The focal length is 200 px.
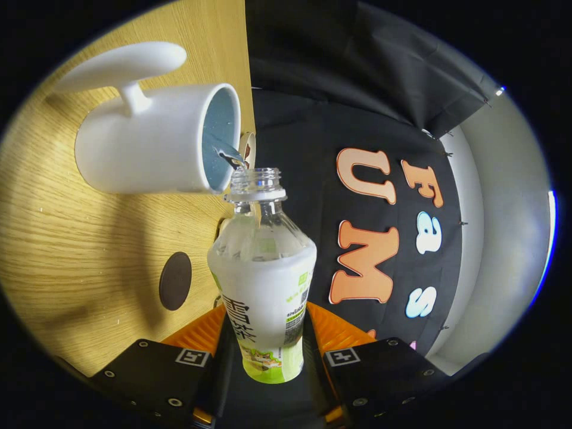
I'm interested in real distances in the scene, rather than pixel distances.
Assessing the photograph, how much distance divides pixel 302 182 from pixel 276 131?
0.993 feet

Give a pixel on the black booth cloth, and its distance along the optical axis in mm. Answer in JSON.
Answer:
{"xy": [336, 89], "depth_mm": 787}

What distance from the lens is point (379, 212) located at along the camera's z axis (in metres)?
0.747

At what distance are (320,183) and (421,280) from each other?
71.3 centimetres

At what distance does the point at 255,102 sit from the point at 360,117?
0.564 m

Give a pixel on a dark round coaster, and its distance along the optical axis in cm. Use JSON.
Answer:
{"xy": [176, 281], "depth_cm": 22.3}

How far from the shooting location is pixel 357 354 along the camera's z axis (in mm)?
62

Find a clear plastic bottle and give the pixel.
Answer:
(264, 269)

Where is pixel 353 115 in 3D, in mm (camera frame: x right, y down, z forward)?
(378, -622, 897)

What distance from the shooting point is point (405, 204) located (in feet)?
2.614

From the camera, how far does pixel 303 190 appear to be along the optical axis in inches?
28.66

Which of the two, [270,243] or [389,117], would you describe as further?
[389,117]

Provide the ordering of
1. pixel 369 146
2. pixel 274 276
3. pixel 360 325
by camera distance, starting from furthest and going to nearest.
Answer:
pixel 369 146
pixel 360 325
pixel 274 276

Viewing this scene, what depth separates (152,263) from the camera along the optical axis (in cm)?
16.9

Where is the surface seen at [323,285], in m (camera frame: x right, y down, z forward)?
(0.134, 0.280, 0.633)

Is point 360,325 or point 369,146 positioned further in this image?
point 369,146

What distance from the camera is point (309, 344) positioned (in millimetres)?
87

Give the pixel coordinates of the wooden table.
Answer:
(61, 238)

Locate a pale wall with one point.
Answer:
(503, 208)

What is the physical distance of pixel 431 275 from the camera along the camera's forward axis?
0.736 metres

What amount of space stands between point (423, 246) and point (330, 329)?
0.928 m

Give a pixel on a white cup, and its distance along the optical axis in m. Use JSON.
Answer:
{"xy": [152, 145], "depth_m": 0.055}

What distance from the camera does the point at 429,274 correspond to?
736 millimetres
